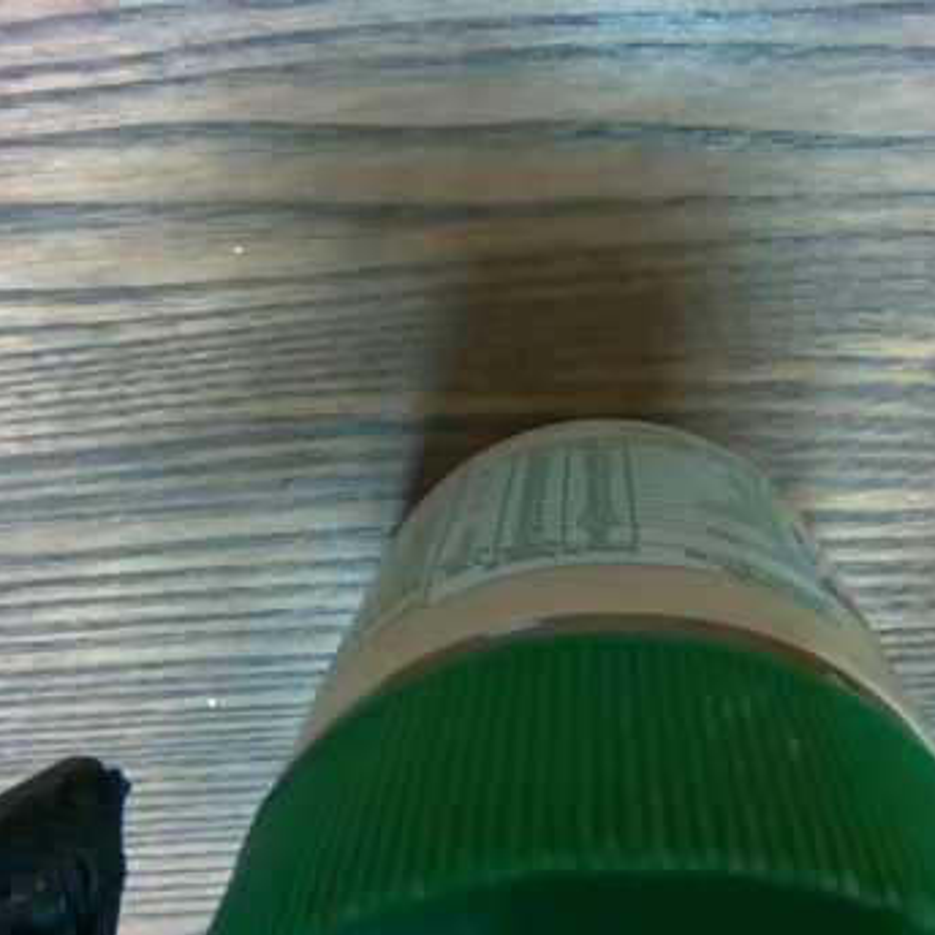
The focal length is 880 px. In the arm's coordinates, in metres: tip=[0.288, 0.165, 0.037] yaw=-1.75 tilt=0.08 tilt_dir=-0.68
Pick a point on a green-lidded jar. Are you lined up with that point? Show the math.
Green-lidded jar: at (618, 786)
Going straight down, the gripper lands at: (580, 611)
Gap right in the image ≈ 0.001 m
Gap up in the image ≈ 0.029 m, ignoring height (the point only appears below the landing spot because of the viewpoint)
Image right, in the arm's axes = (cos(yaw), sin(yaw)) = (cos(-1.75), sin(-1.75)) = (-0.178, -0.984)
Image up, in the arm's axes = (-sin(yaw), cos(yaw)) = (0.984, -0.178)
Move = gap right · image right + gap up · image up = 0.001 · (-0.178, -0.984) + 0.029 · (0.984, -0.178) = (0.028, -0.006) m
Goal = tip + move = (0.288, 0.165) + (0.028, -0.006) = (0.316, 0.159) m
Length of the move = √(0.028² + (-0.006)²) = 0.029 m
Lined up (within 0.02 m)? 0.029 ≥ 0.02, so no
